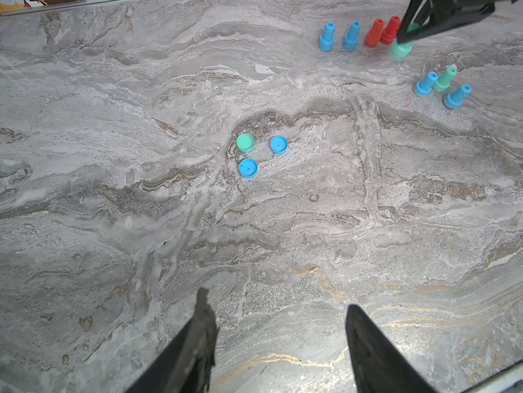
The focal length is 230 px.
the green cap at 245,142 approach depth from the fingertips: 271 mm
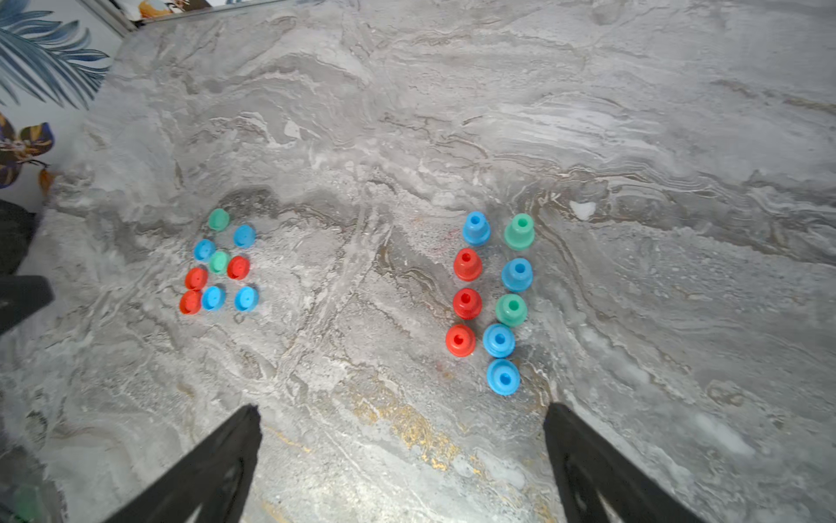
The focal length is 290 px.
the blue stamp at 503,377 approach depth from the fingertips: 101 mm
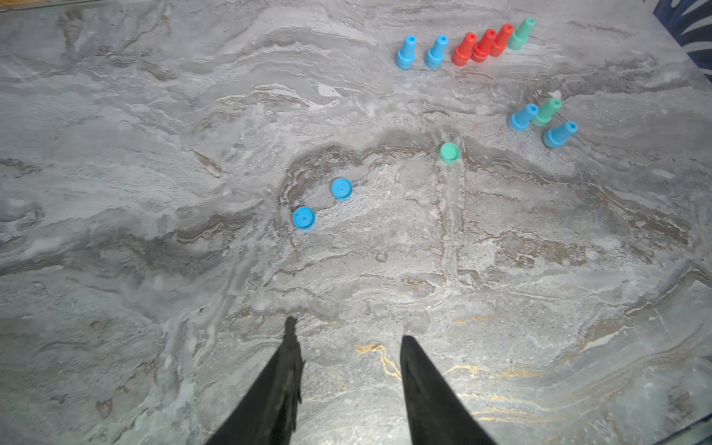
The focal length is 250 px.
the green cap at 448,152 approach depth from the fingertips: 271 mm
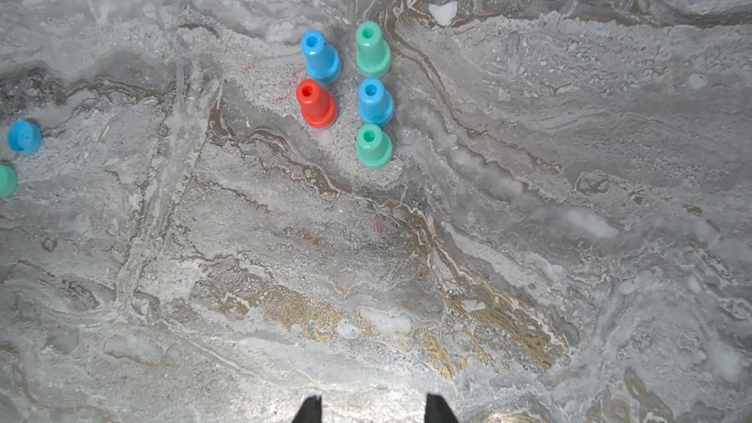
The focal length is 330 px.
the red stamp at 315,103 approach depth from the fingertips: 171 mm
